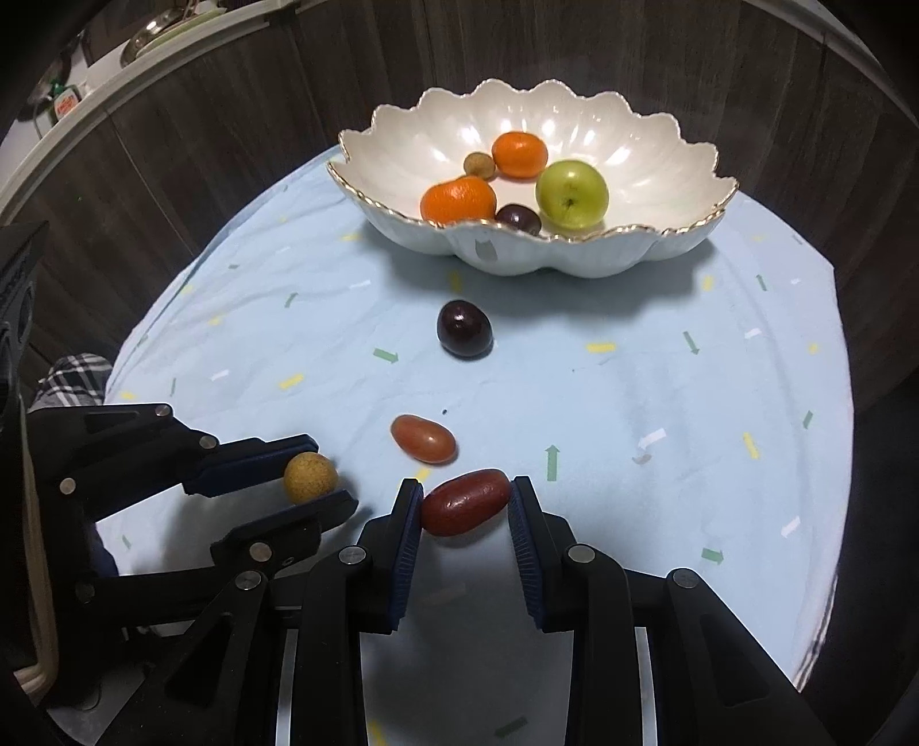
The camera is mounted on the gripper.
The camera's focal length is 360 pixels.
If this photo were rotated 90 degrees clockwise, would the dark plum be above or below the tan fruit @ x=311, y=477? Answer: below
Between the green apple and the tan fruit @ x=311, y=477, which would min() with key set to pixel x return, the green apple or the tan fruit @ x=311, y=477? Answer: the tan fruit
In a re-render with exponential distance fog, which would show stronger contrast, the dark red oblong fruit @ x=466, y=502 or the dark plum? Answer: the dark red oblong fruit
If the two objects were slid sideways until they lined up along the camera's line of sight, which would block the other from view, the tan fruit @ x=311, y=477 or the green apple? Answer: the tan fruit
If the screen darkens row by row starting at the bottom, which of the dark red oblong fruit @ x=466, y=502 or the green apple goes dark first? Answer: the dark red oblong fruit
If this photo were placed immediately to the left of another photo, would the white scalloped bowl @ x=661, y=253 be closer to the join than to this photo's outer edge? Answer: yes
